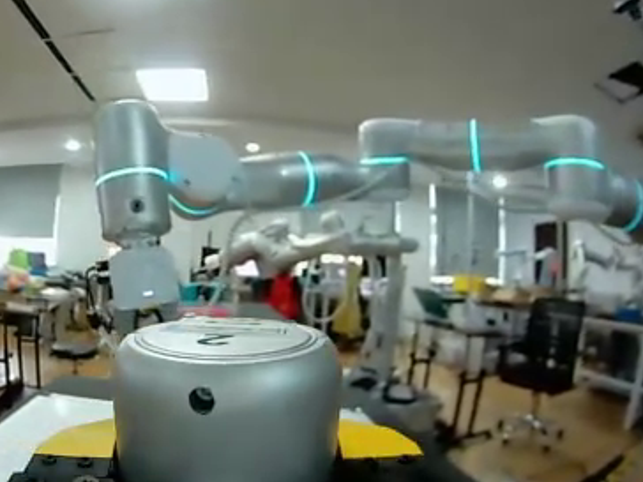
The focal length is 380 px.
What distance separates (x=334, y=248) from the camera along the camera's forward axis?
1668 mm

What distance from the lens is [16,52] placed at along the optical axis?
1.89 metres

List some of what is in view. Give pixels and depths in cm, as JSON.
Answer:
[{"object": "probe", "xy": [228, 435], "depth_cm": 6.2}]

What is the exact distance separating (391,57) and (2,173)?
5.08 m

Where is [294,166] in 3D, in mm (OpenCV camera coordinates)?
(-44, -128, 637)

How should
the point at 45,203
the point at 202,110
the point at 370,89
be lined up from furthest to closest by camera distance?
the point at 45,203 → the point at 202,110 → the point at 370,89

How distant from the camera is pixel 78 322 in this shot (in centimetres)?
293.9

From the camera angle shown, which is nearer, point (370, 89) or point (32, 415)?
point (32, 415)

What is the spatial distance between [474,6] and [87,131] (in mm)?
3971

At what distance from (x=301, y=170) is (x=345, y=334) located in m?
3.99

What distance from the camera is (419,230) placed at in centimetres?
524.9

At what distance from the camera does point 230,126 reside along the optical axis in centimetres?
388.0

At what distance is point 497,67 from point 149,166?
3103mm

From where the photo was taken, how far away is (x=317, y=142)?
446.4cm

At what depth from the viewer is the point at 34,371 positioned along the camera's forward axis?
220.9cm

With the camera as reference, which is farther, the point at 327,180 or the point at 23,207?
the point at 23,207

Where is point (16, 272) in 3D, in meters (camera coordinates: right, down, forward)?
(-1.745, 0.168, 1.640)

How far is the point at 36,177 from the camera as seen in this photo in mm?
3982
